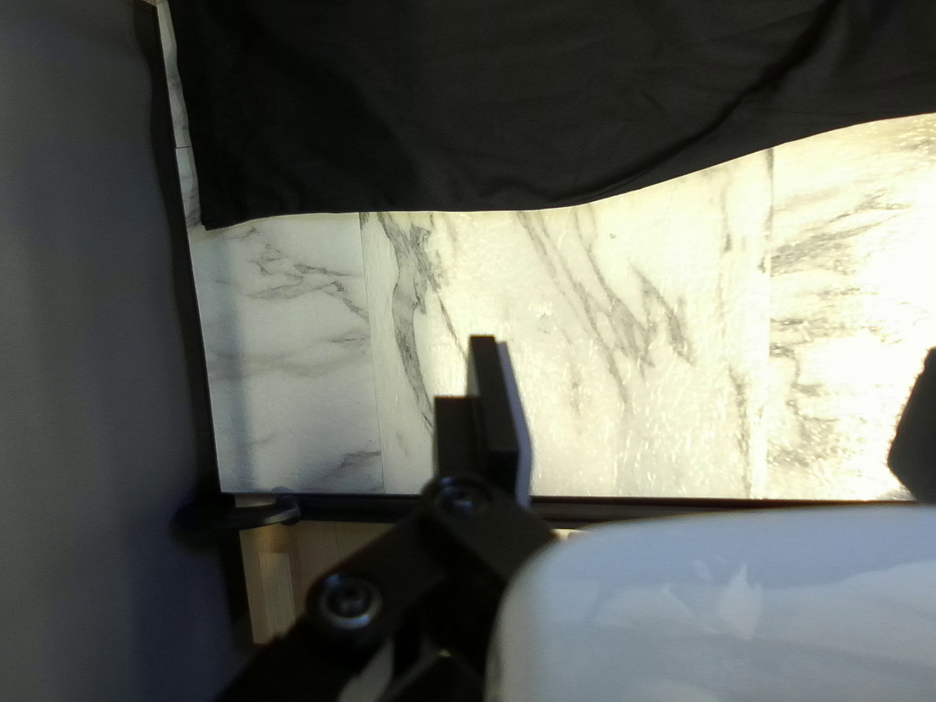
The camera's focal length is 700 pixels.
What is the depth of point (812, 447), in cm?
52.8
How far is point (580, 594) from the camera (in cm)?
7.0
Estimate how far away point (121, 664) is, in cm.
56.2
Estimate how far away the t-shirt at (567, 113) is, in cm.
51.3
